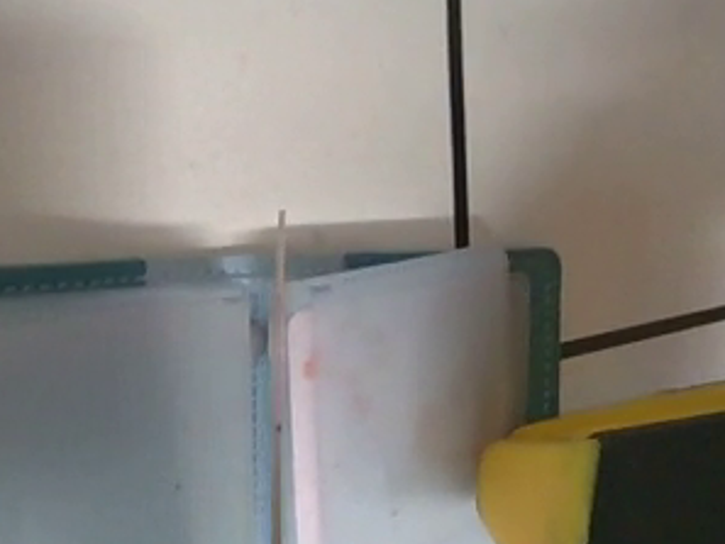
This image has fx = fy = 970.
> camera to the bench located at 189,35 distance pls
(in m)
I'd estimate 0.163m.
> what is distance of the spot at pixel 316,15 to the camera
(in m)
Around 0.178m.
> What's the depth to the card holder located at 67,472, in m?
The camera is 0.154m from the card holder located at 67,472.
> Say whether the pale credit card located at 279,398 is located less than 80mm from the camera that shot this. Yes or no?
No.
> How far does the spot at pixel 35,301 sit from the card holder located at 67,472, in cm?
Somewhere around 2.9cm.
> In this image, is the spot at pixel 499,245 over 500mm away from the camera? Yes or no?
No.
